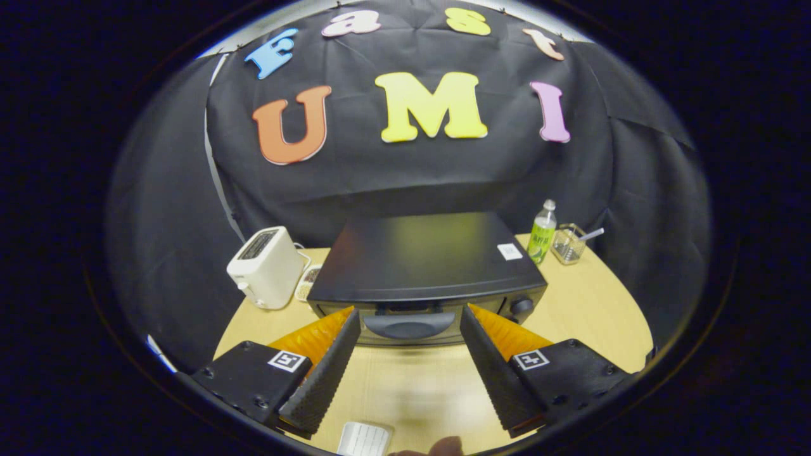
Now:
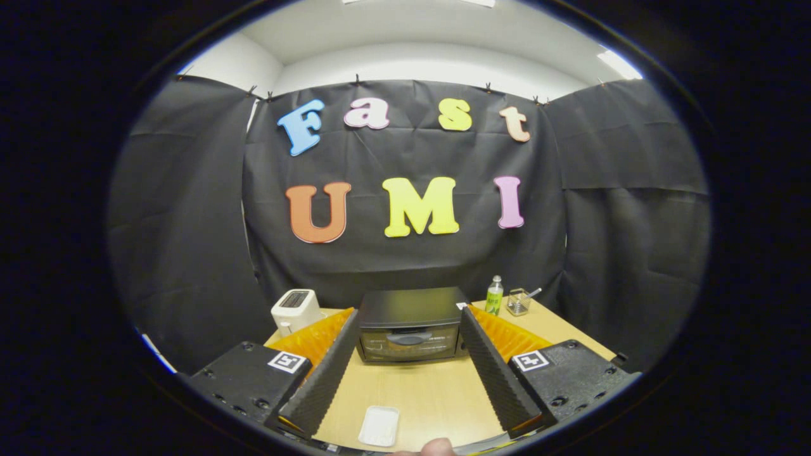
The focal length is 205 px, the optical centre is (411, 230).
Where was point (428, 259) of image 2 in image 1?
[446, 173]
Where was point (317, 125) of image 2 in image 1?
[289, 46]
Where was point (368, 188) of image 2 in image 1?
[355, 87]
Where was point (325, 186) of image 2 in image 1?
[298, 95]
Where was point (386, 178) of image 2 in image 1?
[380, 74]
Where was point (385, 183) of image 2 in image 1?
[379, 80]
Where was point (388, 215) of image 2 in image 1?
[385, 114]
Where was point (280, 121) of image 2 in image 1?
[248, 57]
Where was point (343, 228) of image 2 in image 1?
[323, 138]
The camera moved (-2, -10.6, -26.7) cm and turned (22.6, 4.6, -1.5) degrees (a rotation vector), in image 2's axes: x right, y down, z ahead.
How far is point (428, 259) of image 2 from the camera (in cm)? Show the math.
In image 1: (446, 173)
Lens distortion: too large to triangulate
Depth by eye ≈ 96.2 cm
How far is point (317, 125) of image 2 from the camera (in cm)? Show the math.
In image 1: (289, 46)
Lens distortion: too large to triangulate
Depth by eye ≈ 87.5 cm
